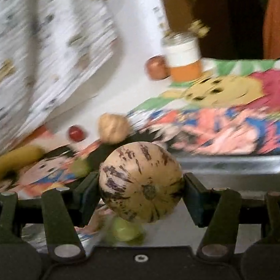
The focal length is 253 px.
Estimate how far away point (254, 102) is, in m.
0.401
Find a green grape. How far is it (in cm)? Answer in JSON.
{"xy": [125, 231], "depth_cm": 22.4}
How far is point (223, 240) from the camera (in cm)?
6.0
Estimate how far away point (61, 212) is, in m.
0.078
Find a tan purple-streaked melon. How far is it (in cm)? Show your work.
Position in the image: (140, 180)
Endpoints: (98, 182), (183, 182)
Size in pixels = 183 − 98 = 85 px
Physical size ≈ 4.3 cm
Depth = focal length × physical size / size in pixels = 253 × 4.3 / 85 = 12.8 cm
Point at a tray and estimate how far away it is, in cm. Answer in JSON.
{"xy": [256, 168], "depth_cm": 25.7}
